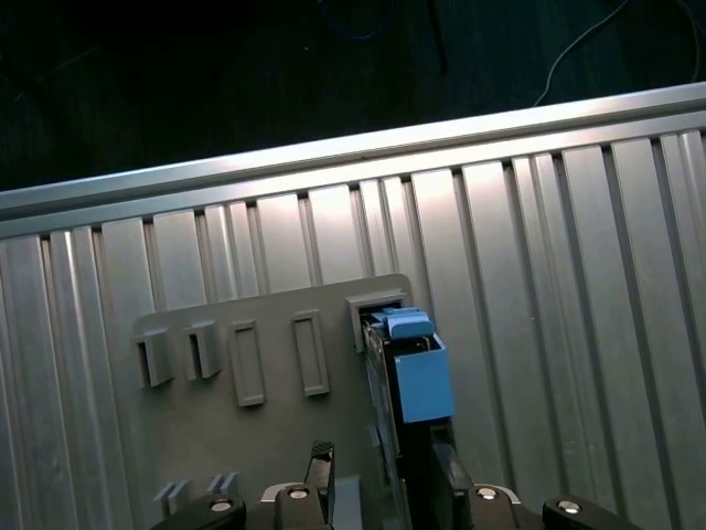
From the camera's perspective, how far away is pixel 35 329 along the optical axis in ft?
1.06

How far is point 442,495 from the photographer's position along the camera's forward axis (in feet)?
0.41

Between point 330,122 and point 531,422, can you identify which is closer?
point 531,422

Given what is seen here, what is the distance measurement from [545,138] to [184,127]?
1039 millimetres

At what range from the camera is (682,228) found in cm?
33.5

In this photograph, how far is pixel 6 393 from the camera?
320 millimetres

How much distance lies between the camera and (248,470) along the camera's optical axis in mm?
313

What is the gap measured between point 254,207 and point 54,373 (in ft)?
0.63

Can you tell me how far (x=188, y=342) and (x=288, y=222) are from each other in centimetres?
11.1

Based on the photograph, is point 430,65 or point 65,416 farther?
point 430,65

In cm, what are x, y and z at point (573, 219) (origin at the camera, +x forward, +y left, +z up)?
(33.4, -16.9, 3.9)

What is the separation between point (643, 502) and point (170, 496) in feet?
1.14

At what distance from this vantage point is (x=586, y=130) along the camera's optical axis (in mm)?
334

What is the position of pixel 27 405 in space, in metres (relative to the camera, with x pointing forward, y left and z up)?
(0.320, 0.242, -0.100)

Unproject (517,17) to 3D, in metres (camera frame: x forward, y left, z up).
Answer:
(1.154, -0.440, 0.677)

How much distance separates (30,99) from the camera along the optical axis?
1.15 meters

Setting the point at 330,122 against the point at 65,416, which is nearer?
the point at 65,416

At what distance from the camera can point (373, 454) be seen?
0.32 m

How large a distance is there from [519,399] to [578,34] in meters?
1.20

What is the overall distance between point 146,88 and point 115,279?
102.9 centimetres

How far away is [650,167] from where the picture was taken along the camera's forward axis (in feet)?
1.10
